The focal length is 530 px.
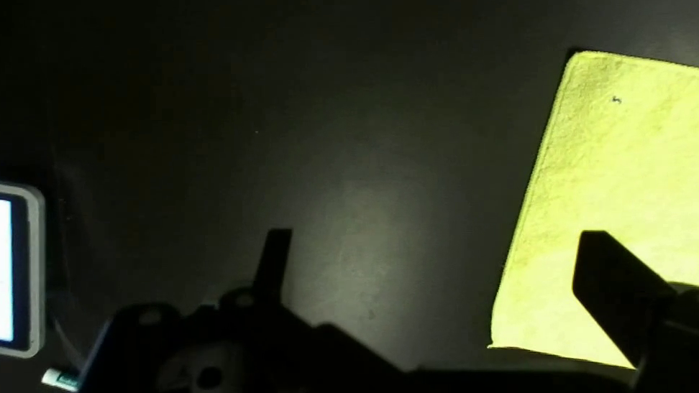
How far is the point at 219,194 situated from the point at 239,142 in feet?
0.210

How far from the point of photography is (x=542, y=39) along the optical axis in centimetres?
41.3

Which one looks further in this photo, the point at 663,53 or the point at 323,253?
the point at 323,253

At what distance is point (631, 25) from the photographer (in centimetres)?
40.1

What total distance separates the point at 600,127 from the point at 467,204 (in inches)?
5.09

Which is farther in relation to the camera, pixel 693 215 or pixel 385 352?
pixel 385 352

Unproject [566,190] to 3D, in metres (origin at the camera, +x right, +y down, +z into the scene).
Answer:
(0.192, -0.006, 0.473)

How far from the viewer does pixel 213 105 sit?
47.5cm

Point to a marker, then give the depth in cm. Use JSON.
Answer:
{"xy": [60, 379], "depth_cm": 67.9}

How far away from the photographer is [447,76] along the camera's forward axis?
1.431ft

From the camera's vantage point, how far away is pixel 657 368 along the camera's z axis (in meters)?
0.090

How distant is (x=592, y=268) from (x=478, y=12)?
12.04 inches

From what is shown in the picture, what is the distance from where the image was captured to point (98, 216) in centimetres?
55.6

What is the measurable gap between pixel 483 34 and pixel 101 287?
0.494 m

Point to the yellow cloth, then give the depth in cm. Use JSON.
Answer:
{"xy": [672, 186], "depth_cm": 45.9}

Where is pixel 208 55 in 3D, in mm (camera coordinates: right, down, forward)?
(-123, -123, 452)

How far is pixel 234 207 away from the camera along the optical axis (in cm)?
52.9

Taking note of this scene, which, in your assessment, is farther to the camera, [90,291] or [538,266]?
[90,291]

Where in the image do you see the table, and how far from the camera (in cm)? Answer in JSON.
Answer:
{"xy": [305, 92], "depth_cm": 45.8}

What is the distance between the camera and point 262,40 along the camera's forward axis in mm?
439
